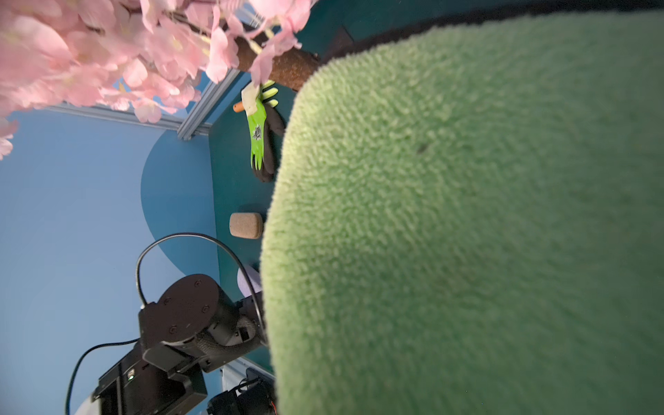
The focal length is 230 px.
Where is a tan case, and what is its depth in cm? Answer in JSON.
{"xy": [246, 225], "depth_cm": 61.7}
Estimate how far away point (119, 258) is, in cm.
70.8
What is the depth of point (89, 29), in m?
0.173
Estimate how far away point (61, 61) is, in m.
0.161
